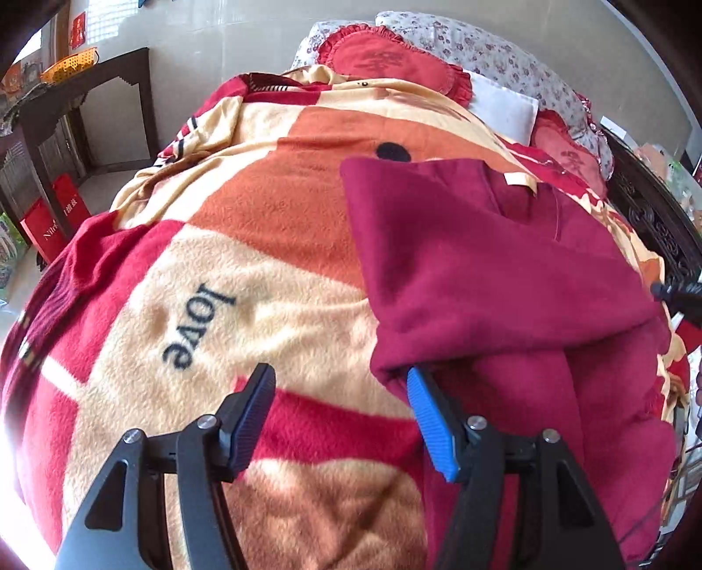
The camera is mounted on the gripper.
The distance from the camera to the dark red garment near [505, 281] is 14.0 cm.
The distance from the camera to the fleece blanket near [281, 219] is 17.7 cm.
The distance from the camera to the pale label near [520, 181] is 21.4 cm.
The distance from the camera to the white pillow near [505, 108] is 51.7 cm.
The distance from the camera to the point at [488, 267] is 14.3 cm.
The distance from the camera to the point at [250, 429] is 8.1 cm.
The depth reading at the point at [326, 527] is 9.2 cm.
